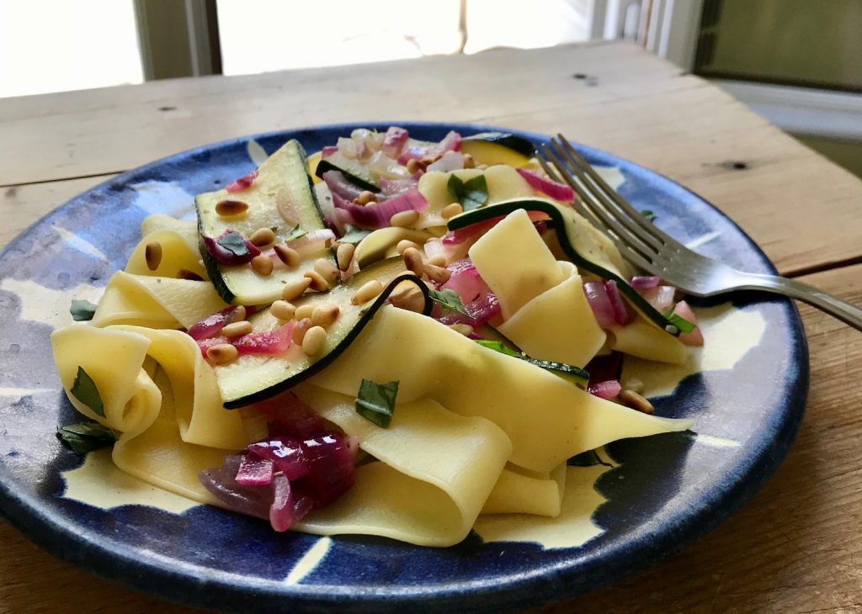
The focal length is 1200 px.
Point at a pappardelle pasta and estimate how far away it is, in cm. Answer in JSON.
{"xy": [372, 344], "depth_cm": 32.1}
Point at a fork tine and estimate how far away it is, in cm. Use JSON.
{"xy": [618, 201], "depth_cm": 39.8}
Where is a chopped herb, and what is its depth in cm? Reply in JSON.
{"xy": [544, 364], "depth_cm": 32.4}
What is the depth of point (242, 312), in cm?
33.9
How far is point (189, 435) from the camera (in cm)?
31.0
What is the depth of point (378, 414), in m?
0.309
